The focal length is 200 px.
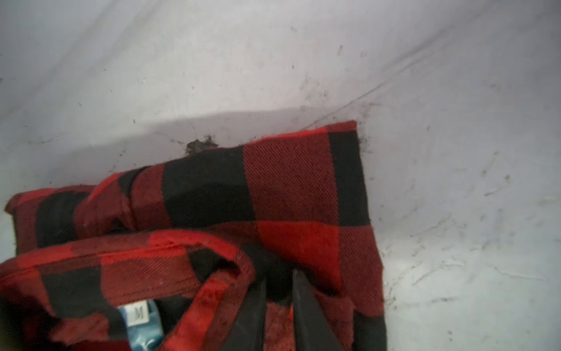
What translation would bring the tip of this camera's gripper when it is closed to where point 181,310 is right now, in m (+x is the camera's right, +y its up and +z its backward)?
(-0.046, -0.014, -0.002)

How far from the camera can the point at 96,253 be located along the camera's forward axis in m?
0.086

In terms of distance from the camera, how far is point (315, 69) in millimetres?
102

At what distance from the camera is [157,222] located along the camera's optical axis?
94 mm

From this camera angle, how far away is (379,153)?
0.100 m

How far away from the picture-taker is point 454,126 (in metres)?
0.091

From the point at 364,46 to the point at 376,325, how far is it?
0.400ft

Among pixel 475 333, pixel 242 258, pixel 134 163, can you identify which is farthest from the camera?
pixel 134 163

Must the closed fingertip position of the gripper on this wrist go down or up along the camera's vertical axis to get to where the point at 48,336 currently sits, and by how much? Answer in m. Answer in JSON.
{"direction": "down", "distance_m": 0.030}

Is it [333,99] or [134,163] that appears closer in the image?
[333,99]

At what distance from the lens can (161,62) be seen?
0.122 m

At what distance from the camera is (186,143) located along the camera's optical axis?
0.414ft

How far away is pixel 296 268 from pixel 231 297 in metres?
0.032

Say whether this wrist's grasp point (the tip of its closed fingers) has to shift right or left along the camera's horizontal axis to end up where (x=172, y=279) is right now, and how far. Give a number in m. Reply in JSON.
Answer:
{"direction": "left", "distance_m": 0.046}

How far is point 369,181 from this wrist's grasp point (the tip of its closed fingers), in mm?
67

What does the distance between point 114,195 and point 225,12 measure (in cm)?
10.7

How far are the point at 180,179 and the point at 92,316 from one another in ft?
0.240

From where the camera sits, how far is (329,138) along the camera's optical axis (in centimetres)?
8.7

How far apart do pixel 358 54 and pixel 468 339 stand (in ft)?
0.486

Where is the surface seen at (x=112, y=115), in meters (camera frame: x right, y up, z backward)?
(-0.115, 0.036, -0.137)

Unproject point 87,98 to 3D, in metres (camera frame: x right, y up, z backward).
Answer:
(-0.136, 0.048, -0.141)

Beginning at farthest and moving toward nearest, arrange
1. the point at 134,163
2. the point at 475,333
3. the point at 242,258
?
the point at 134,163 > the point at 475,333 > the point at 242,258

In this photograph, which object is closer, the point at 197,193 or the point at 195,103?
the point at 197,193

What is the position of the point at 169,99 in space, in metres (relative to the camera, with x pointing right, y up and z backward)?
(-0.068, 0.042, -0.125)

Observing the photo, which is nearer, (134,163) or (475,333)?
(475,333)

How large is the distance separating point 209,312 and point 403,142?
12.0 centimetres

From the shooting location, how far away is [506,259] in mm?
94
